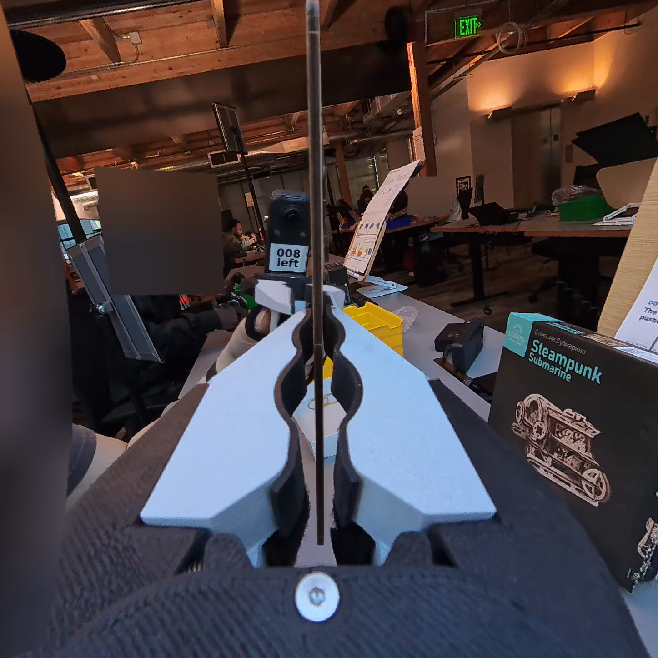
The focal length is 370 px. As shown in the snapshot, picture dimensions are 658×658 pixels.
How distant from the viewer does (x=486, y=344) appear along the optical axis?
766mm

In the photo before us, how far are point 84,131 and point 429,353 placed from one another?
5.463 metres

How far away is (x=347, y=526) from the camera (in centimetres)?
37.5

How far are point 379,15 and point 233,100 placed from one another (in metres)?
2.130

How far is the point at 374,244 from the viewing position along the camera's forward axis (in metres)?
1.333

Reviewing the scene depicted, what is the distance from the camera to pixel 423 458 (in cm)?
7.4

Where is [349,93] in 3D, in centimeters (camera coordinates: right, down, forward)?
(26.0, -308.4, 492.5)

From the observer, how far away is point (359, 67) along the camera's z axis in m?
4.859

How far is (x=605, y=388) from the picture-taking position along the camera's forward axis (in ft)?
0.957

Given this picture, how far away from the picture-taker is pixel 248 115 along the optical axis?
473.7 cm

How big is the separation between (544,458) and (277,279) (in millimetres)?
309

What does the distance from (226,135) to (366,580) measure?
303.8cm

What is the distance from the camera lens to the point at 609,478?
0.932ft

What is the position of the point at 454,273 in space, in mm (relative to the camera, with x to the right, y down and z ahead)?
(1603, -711, 4752)

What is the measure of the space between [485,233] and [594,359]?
8.696 ft

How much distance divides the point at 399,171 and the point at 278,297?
135.5cm

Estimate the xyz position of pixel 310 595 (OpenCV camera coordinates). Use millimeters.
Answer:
(-3, 38, 51)

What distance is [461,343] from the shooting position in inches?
25.72
